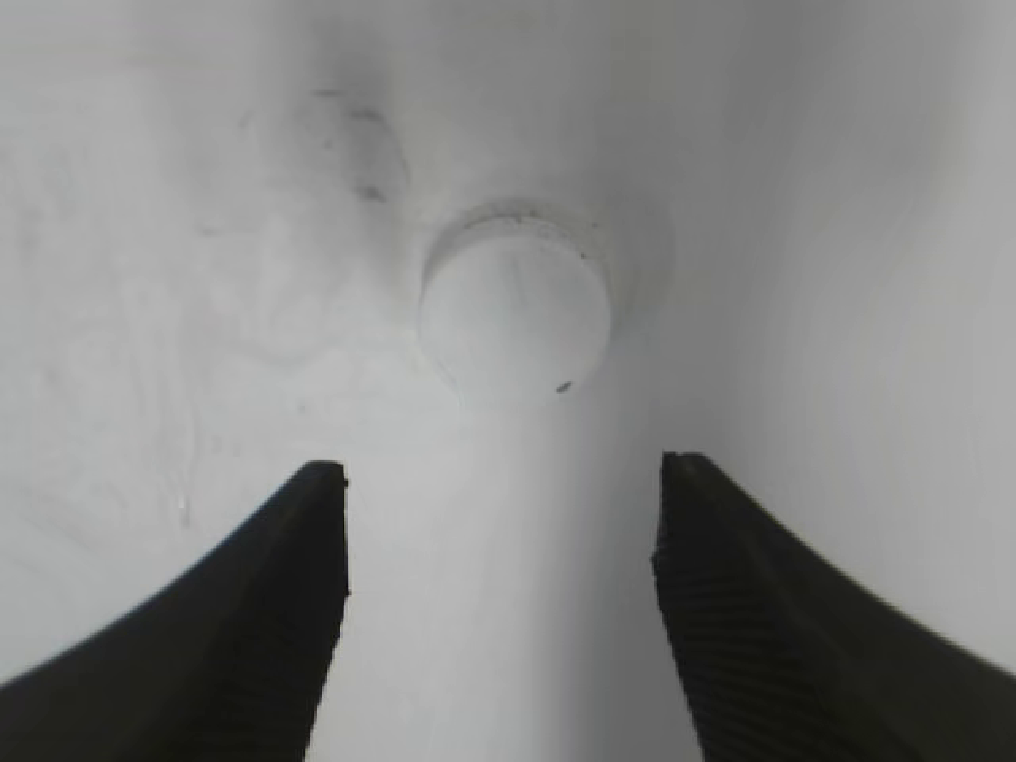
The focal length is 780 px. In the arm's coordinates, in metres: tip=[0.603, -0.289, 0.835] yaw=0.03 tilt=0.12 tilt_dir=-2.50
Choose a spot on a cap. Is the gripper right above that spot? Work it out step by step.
Cap: pixel (513, 310)
Spot straight below the gripper: (522, 361)
Gap right in the image ≈ -0.002 m
Gap up in the image ≈ 0.012 m
Image right, in the arm's axes = (cos(yaw), sin(yaw)) = (cos(0.03), sin(0.03)) = (1.000, 0.030)
Image up, in the arm's axes = (-sin(yaw), cos(yaw)) = (-0.030, 1.000)
Move = gap right × image right + gap up × image up = -0.002 × (1.000, 0.030) + 0.012 × (-0.030, 1.000) = (-0.002, 0.012) m
New position = tip + move = (0.603, -0.289) + (-0.002, 0.012) = (0.601, -0.277) m
Distance to move = √((-0.002)² + 0.012²) = 0.012 m
Lined up (within 0.02 m)? 0.012 < 0.02, so yes
